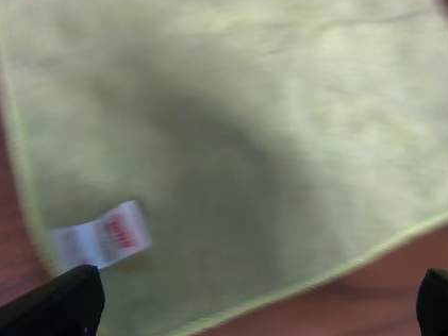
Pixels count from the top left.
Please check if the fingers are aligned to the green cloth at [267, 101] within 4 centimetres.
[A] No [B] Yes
[B]
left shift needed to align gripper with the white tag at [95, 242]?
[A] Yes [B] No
[A]
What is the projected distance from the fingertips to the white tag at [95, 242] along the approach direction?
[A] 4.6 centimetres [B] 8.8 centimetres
[A]
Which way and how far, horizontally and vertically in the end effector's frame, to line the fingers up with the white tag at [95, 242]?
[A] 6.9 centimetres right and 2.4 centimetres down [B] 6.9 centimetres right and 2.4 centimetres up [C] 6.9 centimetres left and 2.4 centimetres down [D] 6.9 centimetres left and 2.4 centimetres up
[C]
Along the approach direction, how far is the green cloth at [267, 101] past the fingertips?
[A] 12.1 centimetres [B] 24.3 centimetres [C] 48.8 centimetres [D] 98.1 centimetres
[A]
